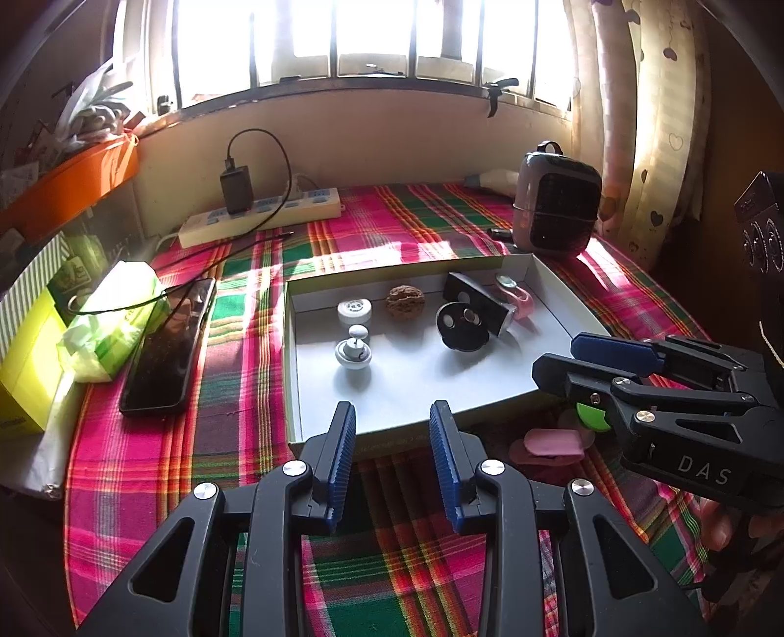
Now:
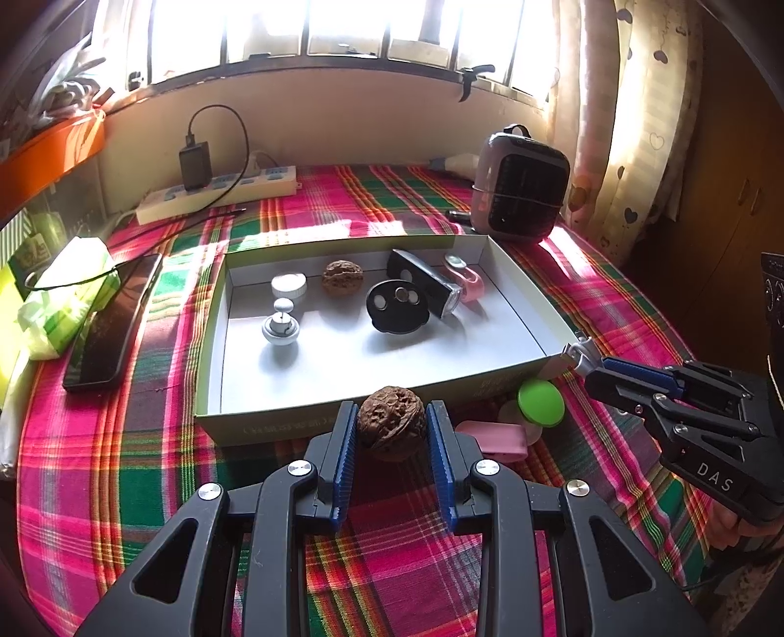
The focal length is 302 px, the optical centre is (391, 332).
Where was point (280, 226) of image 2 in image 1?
[331, 249]
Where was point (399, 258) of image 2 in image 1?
[456, 281]
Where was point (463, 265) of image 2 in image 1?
[514, 284]
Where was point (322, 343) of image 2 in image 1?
[394, 365]
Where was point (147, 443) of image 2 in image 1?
[222, 466]
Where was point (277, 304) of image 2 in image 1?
[352, 331]
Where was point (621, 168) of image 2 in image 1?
[644, 171]
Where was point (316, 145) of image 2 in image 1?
[353, 166]
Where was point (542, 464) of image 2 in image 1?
[594, 465]
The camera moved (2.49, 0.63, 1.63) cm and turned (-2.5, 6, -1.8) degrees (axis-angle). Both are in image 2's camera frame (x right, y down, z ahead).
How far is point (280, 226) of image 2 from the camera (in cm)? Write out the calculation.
Same point in image 1: (331, 249)
Lens distortion: too large to triangulate
Estimated depth ≈ 31.4 cm
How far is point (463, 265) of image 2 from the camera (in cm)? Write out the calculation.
Same point in image 1: (514, 284)
Lens distortion: too large to triangulate
Estimated depth ≈ 25.3 cm
